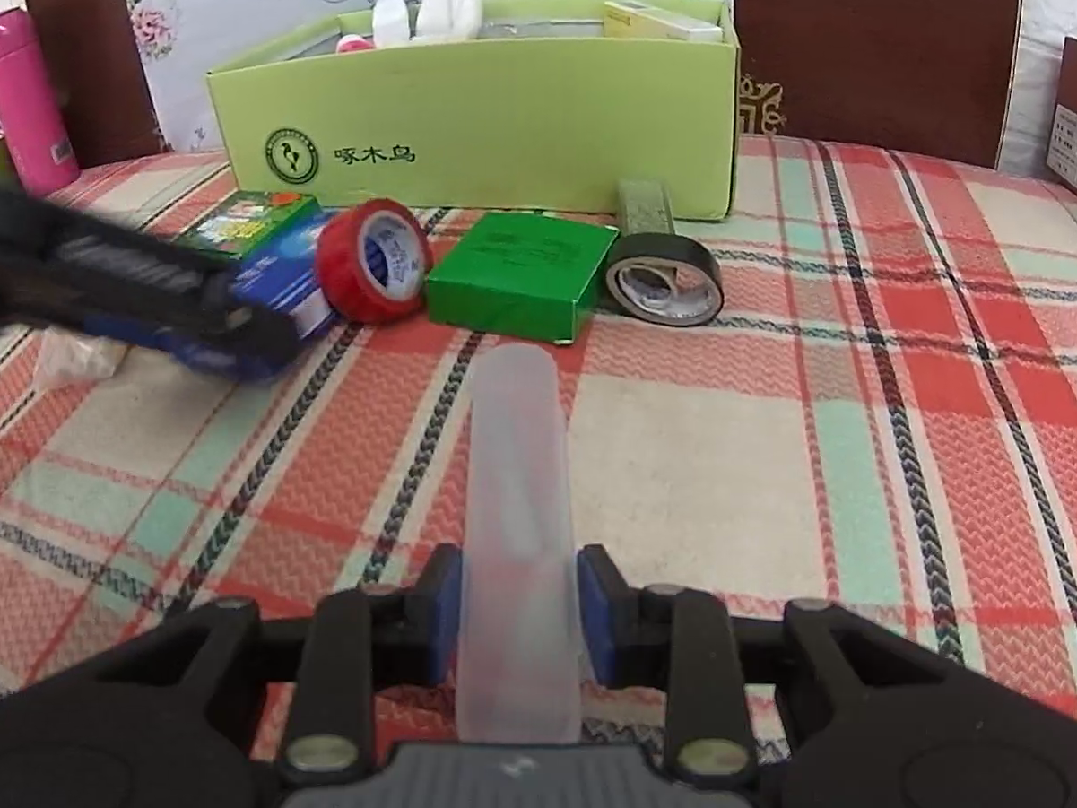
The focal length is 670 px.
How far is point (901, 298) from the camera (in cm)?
25.4
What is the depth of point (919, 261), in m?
0.270
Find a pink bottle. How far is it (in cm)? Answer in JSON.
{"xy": [9, 47], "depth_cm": 41.8}
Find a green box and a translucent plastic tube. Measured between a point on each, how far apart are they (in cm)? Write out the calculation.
Green box: pixel (492, 120), depth ≈ 29.8 cm
Translucent plastic tube: pixel (516, 671), depth ≈ 11.4 cm
Offset across the image ≈ 18.2 cm
Depth offset = 29.8 - 11.4 = 18.4 cm
Distance = sqrt(offset across the image^2 + depth offset^2) = sqrt(18.2^2 + 18.4^2) = 25.9 cm
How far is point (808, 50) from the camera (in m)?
0.371
